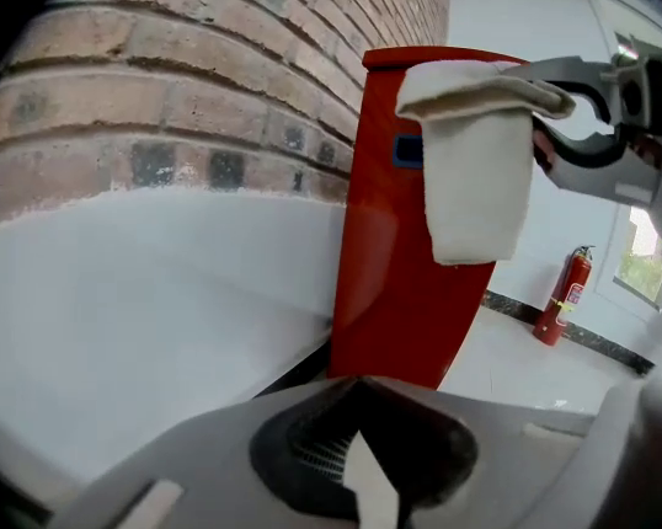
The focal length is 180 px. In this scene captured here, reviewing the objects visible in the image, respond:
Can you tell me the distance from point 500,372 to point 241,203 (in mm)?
690

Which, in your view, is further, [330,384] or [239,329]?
[239,329]

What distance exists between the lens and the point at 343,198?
0.366m

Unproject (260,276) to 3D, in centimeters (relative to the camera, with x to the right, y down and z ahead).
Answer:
(-8.9, 1.4, 22.9)

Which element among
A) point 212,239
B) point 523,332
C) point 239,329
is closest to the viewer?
point 212,239

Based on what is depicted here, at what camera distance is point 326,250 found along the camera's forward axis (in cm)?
32.1

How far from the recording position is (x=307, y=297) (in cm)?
29.7

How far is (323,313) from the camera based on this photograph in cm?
33.5

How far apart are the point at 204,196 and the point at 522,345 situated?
976 millimetres

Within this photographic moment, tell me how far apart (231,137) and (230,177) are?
4.5cm

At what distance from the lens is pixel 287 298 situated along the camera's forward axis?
26.5 centimetres

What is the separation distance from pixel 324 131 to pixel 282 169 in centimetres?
10.6

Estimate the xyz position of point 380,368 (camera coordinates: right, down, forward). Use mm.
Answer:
(72, 155, 242)

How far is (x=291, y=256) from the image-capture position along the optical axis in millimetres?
265

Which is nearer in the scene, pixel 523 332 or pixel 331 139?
pixel 331 139

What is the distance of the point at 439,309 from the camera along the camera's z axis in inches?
7.15

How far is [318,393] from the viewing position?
8.0 cm

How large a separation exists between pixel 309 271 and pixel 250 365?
163 mm

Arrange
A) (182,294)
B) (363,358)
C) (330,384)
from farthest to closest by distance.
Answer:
(363,358), (182,294), (330,384)

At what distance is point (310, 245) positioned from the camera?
29.2cm

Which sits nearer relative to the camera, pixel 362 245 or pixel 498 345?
pixel 362 245

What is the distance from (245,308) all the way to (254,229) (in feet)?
0.311

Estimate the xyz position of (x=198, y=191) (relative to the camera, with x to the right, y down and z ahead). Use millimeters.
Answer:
(-135, -76, 168)
